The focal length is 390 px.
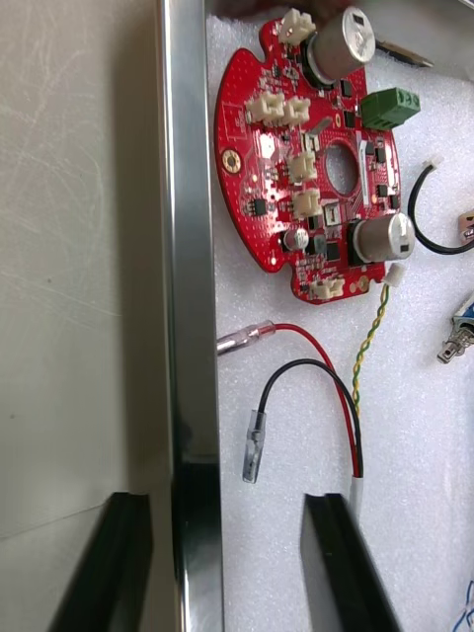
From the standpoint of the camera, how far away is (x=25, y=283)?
0.10 meters

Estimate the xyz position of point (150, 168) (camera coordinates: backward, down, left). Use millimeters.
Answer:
(-118, -45, 24)

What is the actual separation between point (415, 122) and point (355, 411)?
13.5 cm

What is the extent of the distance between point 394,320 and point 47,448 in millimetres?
148

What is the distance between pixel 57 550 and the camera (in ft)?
0.35

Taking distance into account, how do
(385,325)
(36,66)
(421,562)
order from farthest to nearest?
(421,562) → (385,325) → (36,66)

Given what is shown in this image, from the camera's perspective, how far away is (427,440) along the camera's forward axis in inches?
7.62

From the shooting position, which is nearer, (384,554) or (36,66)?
(36,66)

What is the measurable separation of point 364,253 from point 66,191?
0.10m

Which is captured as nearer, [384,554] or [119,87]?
[119,87]

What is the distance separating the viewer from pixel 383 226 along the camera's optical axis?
0.14 m

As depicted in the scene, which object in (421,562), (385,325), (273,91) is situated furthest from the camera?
(421,562)

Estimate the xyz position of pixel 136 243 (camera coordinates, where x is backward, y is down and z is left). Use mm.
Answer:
(-116, -22, 27)

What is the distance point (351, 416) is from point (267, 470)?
4.6cm

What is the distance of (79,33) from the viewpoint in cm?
10.6

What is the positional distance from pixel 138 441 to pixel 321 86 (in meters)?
0.14

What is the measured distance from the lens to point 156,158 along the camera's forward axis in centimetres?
11.9

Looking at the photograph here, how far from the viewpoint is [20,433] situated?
0.10 meters

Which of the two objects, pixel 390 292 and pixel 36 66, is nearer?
pixel 36 66

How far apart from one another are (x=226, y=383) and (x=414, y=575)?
6.10 inches

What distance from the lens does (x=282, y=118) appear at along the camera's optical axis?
0.417 ft

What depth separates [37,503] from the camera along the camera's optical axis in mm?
105

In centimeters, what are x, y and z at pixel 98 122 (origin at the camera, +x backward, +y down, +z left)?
(-11.0, -5.5, 3.7)
